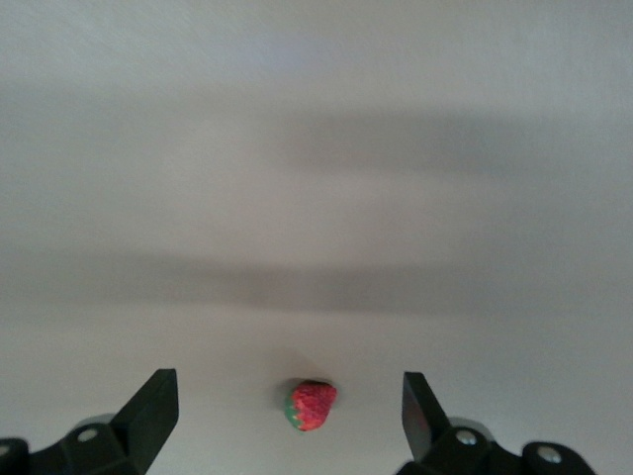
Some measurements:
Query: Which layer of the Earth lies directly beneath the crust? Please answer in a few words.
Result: The mantle
Query: Tell me the distance between the camera and the berry at pixel (312, 404).
Result: Approx. 26.6 cm.
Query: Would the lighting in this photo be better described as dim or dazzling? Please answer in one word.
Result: Dim
Query: For my depth test, please say which of pixel (134, 66) and pixel (134, 233) is the farther object.
Result: Pixel (134, 233).
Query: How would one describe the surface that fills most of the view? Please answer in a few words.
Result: A plain, pale, smooth surface
Query: Work out how far pixel (134, 66) is from the berry at pixel (312, 404).
Result: Approx. 23.4 cm.
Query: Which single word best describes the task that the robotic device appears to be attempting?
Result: Grasping
